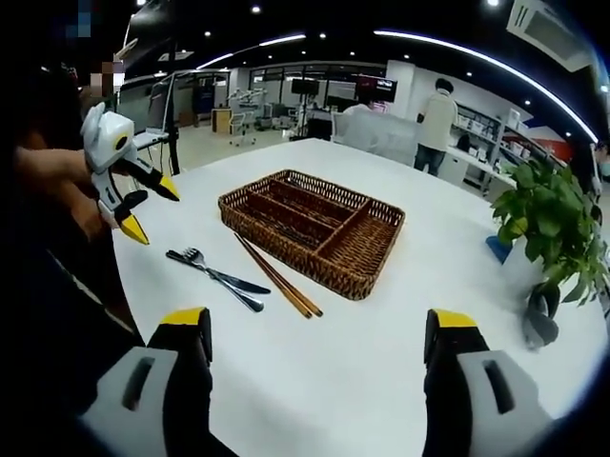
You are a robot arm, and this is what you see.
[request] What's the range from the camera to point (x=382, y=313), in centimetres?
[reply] 27.4 cm
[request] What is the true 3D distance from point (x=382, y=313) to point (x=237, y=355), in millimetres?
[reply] 216 mm
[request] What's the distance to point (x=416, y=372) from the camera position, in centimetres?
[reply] 19.0 cm
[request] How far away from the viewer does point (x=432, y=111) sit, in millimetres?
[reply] 1575 mm
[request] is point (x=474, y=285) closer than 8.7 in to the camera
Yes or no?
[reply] no
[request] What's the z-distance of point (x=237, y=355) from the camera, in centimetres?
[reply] 19.9 cm
